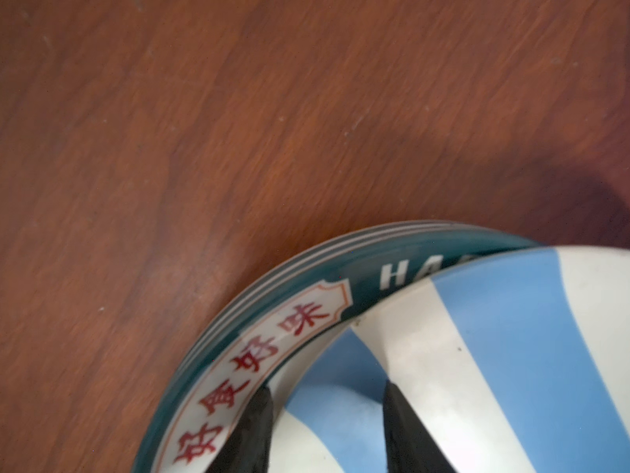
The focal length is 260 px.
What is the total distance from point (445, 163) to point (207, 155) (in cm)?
9.3

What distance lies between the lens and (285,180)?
0.102 metres

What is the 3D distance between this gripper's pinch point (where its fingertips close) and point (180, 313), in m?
0.064

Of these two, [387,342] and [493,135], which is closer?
[387,342]

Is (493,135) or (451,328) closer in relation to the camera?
(451,328)

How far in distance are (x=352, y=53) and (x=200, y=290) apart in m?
0.100

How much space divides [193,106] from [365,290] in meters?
0.082

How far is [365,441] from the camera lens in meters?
0.089

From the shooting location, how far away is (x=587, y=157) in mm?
115

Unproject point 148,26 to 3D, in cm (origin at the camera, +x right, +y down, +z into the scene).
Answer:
(-5.2, -6.2, 8.9)

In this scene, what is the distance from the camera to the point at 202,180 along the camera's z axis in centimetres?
9.9

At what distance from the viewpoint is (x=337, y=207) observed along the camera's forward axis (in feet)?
0.348

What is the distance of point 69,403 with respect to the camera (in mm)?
108

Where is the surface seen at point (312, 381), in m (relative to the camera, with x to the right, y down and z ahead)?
(-0.001, 0.044, 0.086)

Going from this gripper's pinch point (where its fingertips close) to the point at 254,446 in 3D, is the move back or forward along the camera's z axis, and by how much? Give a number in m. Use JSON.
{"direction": "back", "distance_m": 0.024}

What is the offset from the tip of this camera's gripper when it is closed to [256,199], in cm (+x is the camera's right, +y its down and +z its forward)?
(-2.6, -6.7, 1.0)

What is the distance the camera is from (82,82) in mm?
90

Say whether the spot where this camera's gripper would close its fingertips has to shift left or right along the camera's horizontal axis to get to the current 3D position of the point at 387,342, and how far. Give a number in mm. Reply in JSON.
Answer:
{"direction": "right", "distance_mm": 19}

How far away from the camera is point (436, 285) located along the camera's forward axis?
7.9cm

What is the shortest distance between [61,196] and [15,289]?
3.6 centimetres

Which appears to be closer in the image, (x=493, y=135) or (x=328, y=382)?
(x=328, y=382)

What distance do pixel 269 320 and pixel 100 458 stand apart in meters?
0.107

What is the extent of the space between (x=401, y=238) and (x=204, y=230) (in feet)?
0.234

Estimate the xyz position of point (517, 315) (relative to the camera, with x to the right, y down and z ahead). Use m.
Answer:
(0.064, 0.023, 0.079)

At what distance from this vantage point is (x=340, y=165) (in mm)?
103
